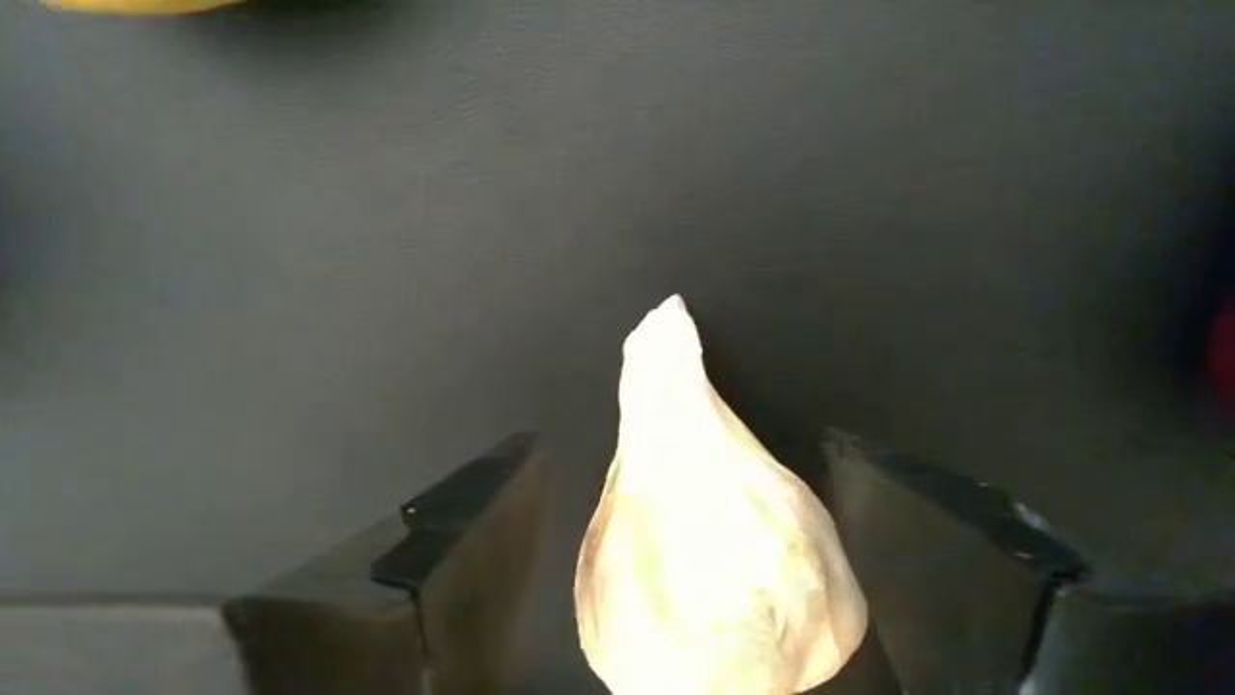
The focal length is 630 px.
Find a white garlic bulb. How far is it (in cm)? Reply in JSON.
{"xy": [718, 595], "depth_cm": 9.4}
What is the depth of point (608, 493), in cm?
10.5
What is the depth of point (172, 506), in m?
0.135
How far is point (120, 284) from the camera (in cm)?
12.4
